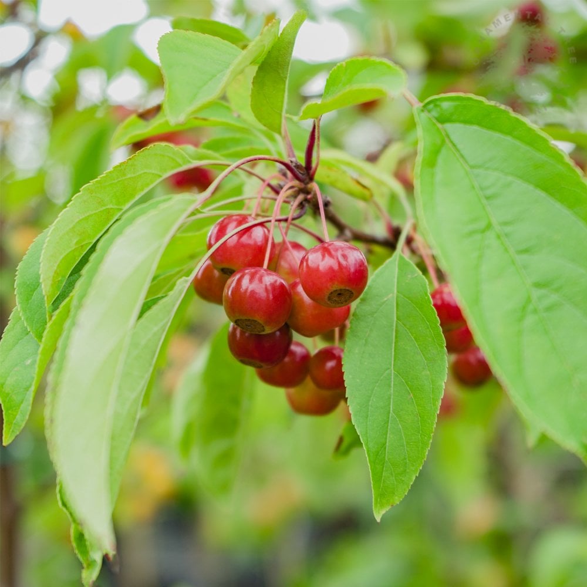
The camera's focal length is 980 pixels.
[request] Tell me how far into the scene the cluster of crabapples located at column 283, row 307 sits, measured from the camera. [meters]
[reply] 0.211 meters.
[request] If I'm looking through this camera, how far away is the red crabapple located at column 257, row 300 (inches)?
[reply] 8.1 inches.
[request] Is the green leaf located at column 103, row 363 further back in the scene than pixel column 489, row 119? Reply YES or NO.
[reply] NO.
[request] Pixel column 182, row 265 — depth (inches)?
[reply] 9.5 inches.
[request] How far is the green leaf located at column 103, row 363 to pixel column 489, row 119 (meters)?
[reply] 0.094 meters.
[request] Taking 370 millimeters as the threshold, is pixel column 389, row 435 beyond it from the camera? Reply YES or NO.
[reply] NO.
